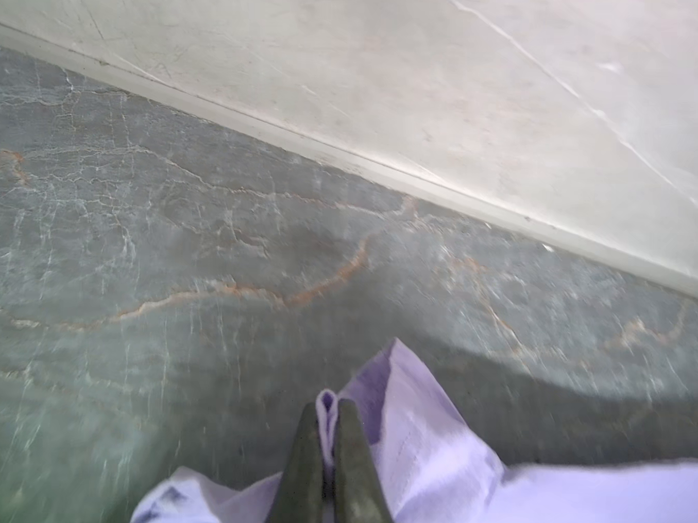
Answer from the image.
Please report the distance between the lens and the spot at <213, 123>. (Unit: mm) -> About 270 millimeters
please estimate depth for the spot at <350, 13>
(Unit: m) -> About 0.210 meters
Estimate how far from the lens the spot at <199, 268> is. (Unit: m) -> About 0.241 meters
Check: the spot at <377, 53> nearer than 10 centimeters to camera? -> No
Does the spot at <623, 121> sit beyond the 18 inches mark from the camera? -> No
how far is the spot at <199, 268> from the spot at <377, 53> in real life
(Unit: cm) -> About 18.8 centimeters
